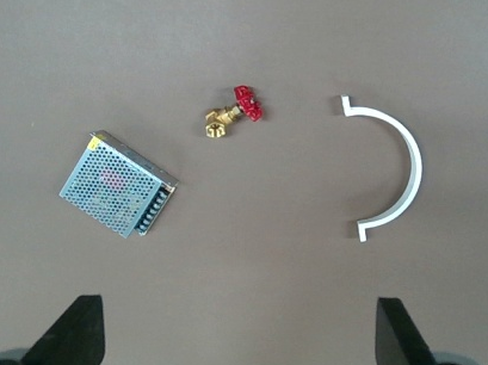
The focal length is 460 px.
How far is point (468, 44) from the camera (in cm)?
59.7
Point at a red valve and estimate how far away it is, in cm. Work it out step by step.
Location: (245, 96)
Edge pixels: (238, 85), (257, 120)
Span in the image = √((257 - 238)² + (120 - 85)²) = 40 px
Physical span ≈ 5.0 cm
Depth = focal length × physical span / span in the image = 460 × 5.0 / 40 = 57.5 cm
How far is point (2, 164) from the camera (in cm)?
66.1
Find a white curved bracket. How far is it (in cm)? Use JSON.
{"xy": [414, 181], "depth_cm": 61.1}
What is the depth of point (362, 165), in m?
0.633
